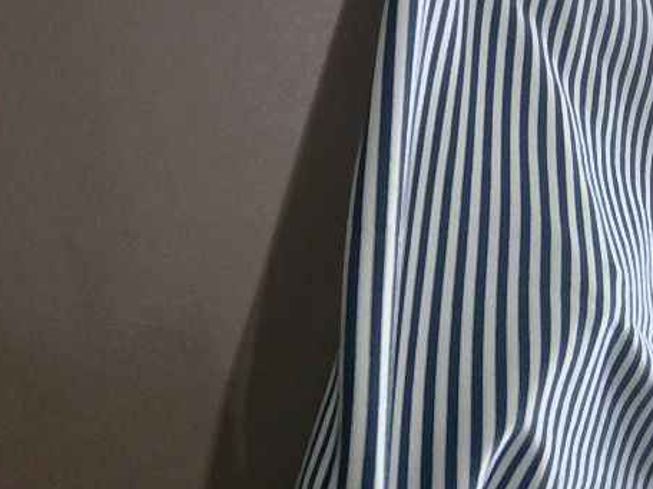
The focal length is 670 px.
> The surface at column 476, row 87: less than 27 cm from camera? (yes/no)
yes
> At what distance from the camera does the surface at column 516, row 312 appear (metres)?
0.198 m
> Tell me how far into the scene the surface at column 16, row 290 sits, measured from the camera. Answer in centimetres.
14.3 cm
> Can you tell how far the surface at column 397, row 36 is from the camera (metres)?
0.199 m
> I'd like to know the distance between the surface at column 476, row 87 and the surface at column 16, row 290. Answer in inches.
5.7 in
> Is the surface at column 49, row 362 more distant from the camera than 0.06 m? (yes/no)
yes
